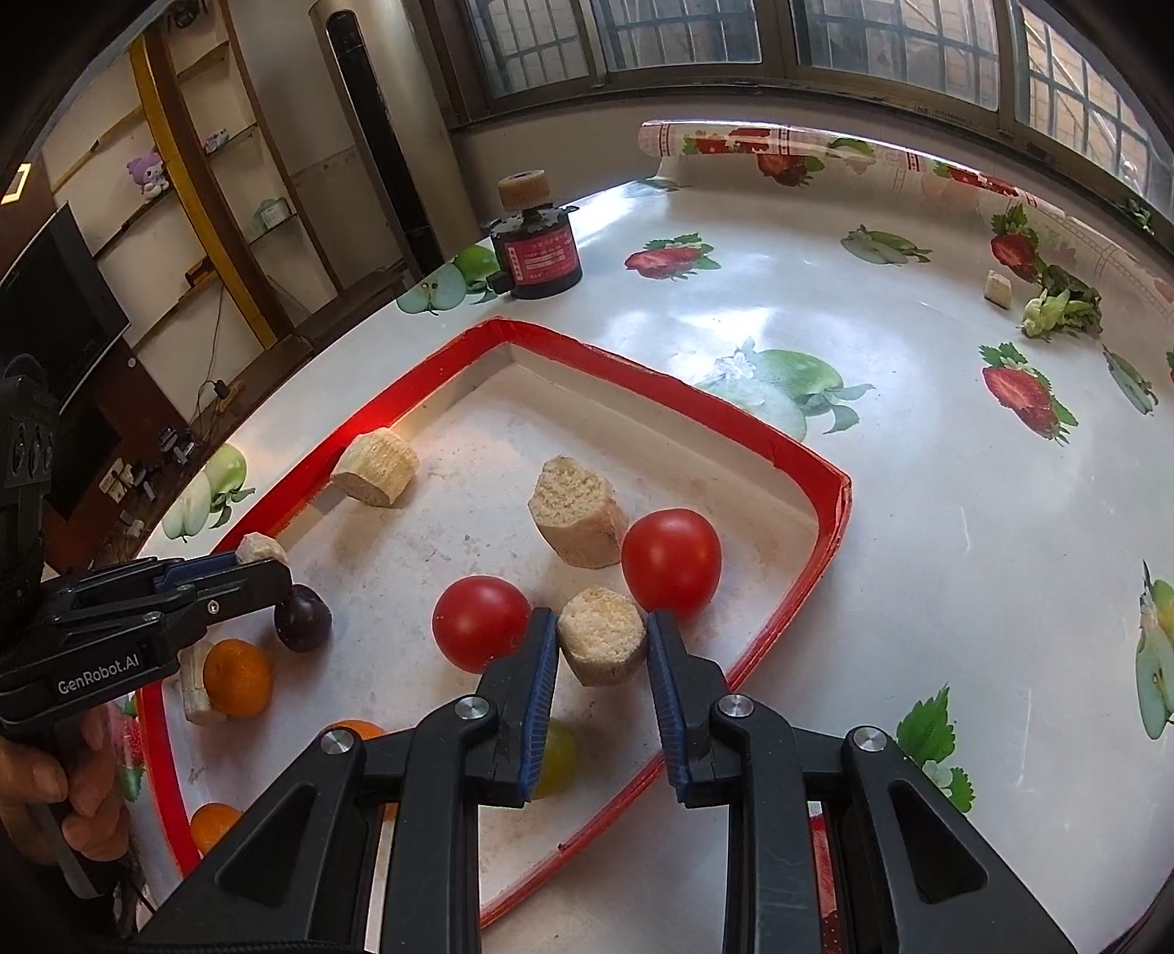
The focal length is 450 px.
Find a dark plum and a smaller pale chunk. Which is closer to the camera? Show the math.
Dark plum: pixel (303, 618), depth ≈ 14.8 cm
Smaller pale chunk: pixel (604, 635), depth ≈ 11.4 cm
Compare the depths: 11.4 < 14.8
Closer: smaller pale chunk
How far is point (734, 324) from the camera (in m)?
0.237
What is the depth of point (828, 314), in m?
0.232
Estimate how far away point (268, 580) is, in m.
0.141
